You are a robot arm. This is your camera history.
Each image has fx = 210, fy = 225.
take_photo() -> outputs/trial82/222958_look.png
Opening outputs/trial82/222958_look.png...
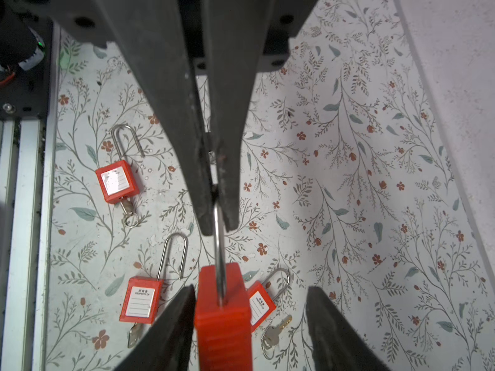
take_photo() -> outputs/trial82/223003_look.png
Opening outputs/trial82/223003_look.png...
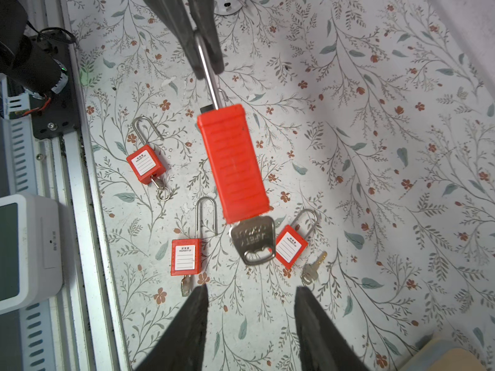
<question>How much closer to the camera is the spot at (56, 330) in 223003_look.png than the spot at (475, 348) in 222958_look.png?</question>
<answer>57 millimeters.</answer>
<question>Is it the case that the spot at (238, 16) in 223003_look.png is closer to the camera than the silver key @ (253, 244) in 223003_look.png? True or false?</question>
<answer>False.</answer>
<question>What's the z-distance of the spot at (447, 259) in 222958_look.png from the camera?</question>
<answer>Around 377 millimeters.</answer>
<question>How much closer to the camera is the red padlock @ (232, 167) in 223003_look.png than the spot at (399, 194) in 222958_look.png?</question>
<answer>299 millimeters.</answer>
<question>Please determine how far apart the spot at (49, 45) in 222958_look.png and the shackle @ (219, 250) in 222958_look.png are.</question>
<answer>Around 433 millimeters.</answer>
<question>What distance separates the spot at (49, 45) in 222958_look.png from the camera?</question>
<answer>Around 316 millimeters.</answer>
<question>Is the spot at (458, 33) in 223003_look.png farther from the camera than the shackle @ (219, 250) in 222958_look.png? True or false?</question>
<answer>True.</answer>
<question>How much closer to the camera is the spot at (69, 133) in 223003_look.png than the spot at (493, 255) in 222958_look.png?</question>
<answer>56 millimeters.</answer>
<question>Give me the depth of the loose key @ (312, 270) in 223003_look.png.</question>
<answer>Around 306 millimeters.</answer>
